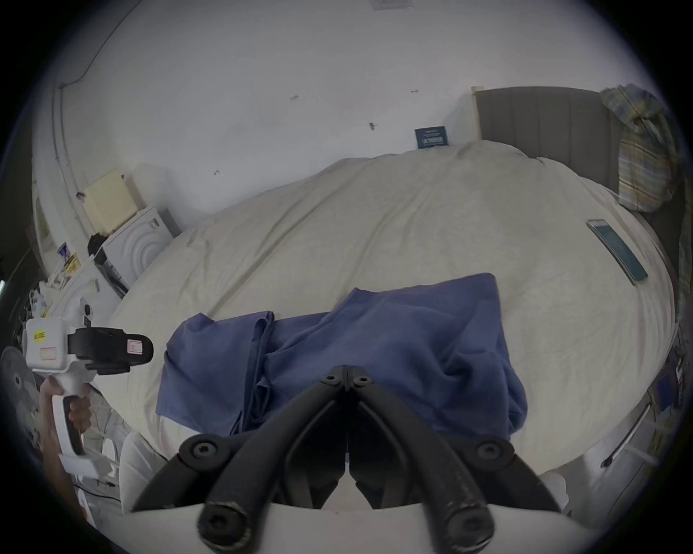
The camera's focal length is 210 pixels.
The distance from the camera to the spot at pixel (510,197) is 31.0 cm.
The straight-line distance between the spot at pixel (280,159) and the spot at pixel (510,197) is 110.8 cm.
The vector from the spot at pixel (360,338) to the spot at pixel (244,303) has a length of 22.9 cm.
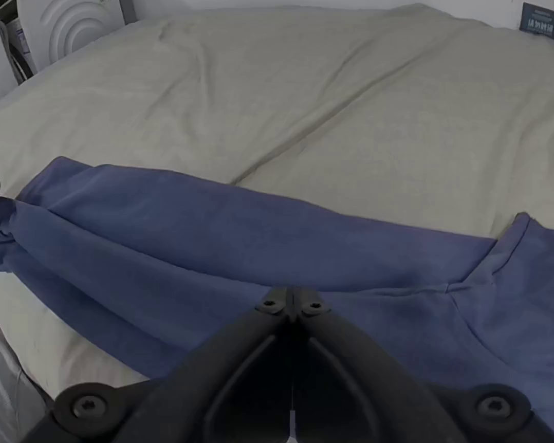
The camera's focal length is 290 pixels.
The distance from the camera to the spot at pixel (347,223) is 20.1 cm.
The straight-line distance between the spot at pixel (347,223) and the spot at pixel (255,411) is 14.6 cm.
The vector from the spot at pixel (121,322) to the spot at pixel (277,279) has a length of 11.5 cm.
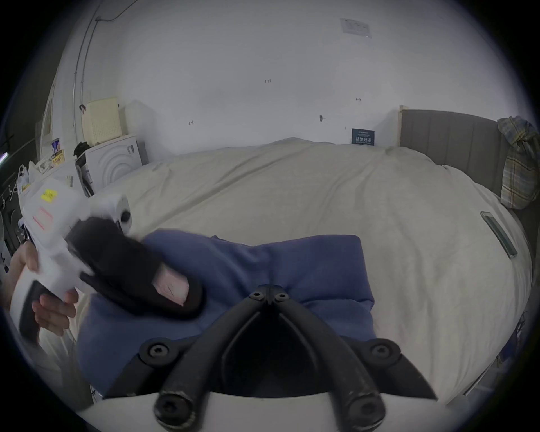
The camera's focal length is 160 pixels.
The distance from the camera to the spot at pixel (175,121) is 104.2 cm.
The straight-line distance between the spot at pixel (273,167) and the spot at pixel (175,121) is 120.2 cm.
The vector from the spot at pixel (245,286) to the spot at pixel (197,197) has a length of 24.3 cm.
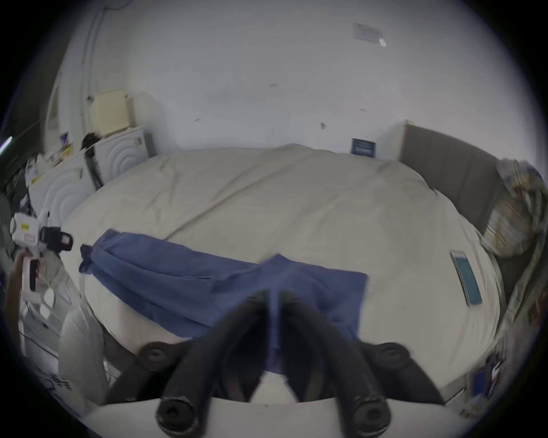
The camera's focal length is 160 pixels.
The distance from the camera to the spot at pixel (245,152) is 90.9 cm.
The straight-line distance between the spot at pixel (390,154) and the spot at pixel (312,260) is 115.6 cm.
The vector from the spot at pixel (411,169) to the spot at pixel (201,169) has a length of 114.1 cm.
